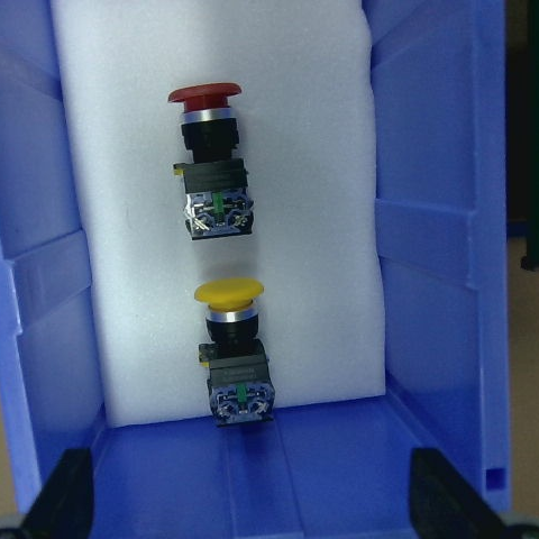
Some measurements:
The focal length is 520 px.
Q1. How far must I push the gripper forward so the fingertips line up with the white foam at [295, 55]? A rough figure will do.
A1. 14 centimeters

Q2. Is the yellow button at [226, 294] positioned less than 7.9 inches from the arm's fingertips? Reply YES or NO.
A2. YES

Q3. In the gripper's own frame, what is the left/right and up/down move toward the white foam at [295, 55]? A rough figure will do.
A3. right 3 centimeters and up 16 centimeters

